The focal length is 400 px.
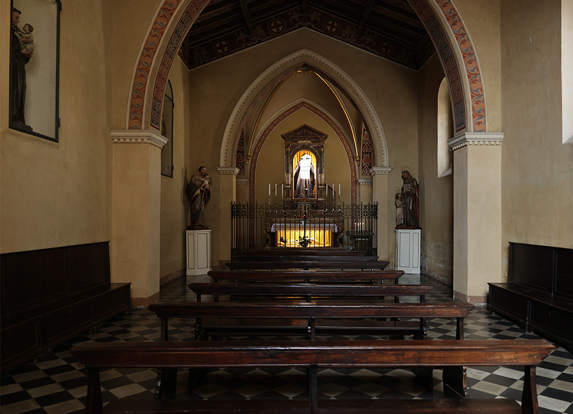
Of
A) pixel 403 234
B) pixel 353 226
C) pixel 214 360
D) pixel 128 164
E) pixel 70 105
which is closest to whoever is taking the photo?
pixel 214 360

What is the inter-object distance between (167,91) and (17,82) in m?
5.24

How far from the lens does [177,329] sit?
546 centimetres

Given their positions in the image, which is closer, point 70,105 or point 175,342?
point 175,342

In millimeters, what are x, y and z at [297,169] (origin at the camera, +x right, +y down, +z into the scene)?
(504, -1819, 19172)

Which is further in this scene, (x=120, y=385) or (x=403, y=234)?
(x=403, y=234)

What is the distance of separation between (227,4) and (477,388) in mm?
9732

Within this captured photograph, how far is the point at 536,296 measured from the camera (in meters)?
5.51

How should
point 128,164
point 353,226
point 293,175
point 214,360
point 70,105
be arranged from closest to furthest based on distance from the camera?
point 214,360 < point 70,105 < point 128,164 < point 353,226 < point 293,175

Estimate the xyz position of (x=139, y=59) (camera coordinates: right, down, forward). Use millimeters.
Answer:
(-2512, -2523, 6836)

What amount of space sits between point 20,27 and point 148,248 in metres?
3.61

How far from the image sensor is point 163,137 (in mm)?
7277

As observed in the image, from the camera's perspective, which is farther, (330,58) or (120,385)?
(330,58)

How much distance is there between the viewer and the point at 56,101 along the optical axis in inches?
207

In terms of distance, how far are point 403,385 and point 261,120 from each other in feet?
50.0

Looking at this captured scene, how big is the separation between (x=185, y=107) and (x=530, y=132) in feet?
27.6

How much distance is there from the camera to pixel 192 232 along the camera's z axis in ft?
34.7

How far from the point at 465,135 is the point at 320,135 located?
12.3 metres

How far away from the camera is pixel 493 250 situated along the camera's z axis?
23.0ft

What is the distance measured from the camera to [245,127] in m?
16.4

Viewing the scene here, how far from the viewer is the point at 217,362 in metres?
2.41

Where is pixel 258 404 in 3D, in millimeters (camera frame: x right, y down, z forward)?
(-185, 1285, 2604)

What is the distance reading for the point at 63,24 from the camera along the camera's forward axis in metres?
5.48
